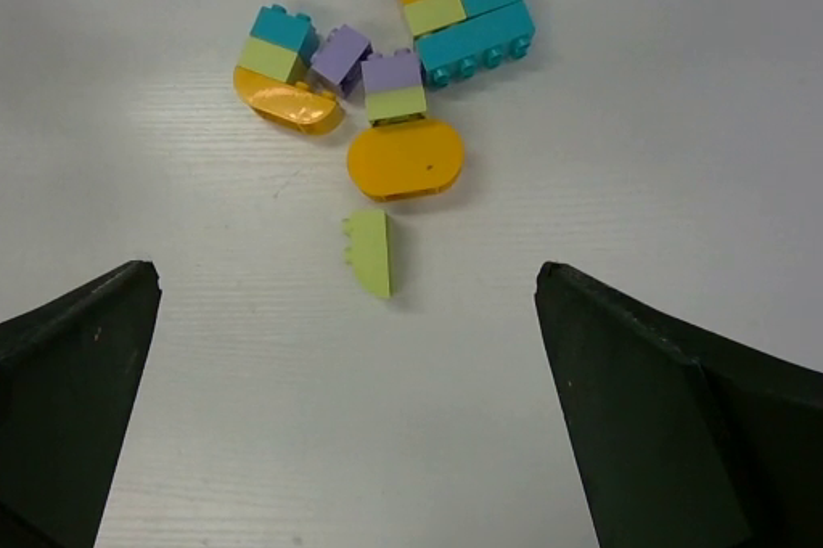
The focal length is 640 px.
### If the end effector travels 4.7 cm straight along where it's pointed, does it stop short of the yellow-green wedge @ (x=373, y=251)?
Yes.

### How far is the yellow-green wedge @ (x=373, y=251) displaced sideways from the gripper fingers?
My estimate is 1.5 cm right.

